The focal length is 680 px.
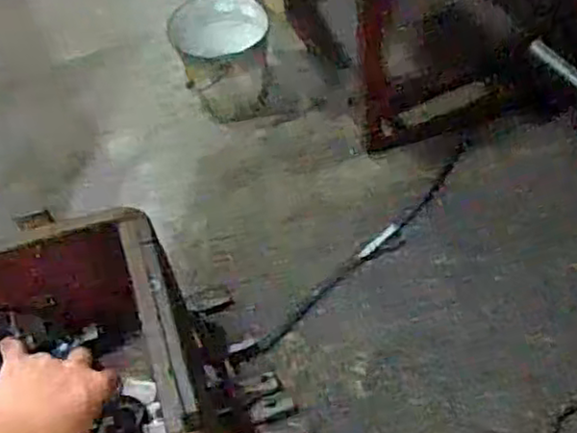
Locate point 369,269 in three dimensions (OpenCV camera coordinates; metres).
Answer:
(0.187, 0.123, 1.531)

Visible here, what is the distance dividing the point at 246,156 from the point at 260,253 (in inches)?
10.61

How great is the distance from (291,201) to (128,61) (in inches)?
25.49

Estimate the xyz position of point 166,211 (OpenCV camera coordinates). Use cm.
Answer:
(-32.7, -1.1, 189.0)

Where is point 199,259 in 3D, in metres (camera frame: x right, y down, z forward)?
(-0.239, 0.120, 1.879)

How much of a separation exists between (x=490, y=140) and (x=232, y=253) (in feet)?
2.484

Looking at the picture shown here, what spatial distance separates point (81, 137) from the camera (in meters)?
2.087

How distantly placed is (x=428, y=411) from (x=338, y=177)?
27.54 inches

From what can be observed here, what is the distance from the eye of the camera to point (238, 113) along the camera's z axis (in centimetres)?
182.6

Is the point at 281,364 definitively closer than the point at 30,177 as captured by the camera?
Yes

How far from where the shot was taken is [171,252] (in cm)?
186.9

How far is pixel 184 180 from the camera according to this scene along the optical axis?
1878mm

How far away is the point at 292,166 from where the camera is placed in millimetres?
1853

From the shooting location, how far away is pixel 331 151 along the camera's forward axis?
5.984ft

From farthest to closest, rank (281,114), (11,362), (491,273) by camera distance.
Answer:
(281,114)
(491,273)
(11,362)

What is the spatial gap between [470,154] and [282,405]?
1103 mm

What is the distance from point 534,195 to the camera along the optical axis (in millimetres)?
1414

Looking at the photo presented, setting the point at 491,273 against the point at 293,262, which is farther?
the point at 293,262

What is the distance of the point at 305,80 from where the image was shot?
69.68 inches

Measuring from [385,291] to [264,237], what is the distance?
48.8 cm

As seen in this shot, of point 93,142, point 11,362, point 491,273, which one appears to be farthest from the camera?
point 93,142

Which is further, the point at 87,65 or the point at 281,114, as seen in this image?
the point at 87,65

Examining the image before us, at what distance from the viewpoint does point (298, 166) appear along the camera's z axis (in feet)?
6.080
